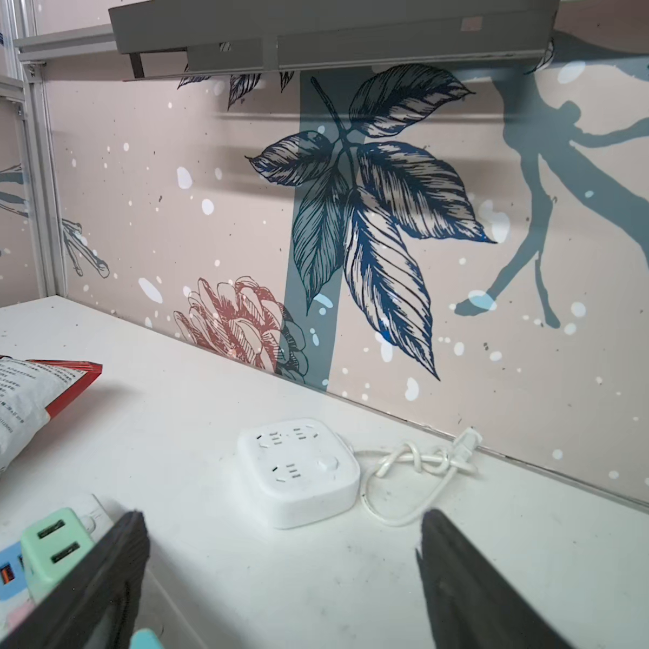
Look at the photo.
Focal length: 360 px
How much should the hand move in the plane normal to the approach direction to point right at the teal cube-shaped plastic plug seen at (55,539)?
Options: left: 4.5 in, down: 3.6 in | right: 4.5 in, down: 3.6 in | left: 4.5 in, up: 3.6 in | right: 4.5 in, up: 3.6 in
left: 4.5 in, down: 3.6 in

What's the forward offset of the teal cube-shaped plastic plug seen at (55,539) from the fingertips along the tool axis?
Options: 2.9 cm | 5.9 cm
5.9 cm

